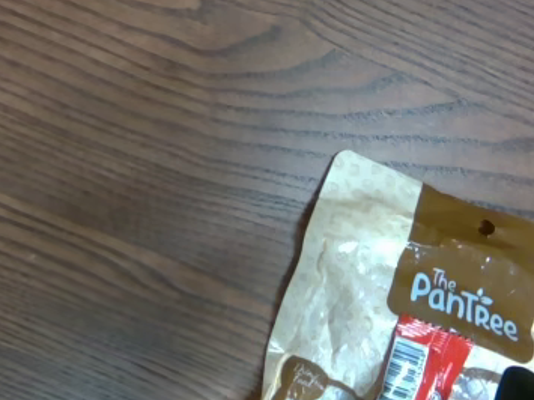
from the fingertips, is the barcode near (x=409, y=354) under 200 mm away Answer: yes
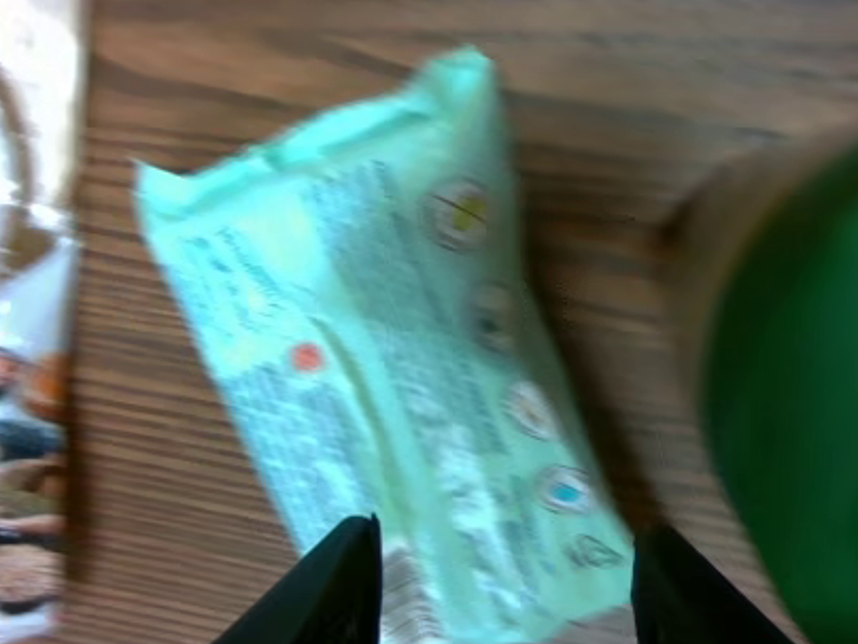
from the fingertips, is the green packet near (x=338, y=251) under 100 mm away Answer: yes
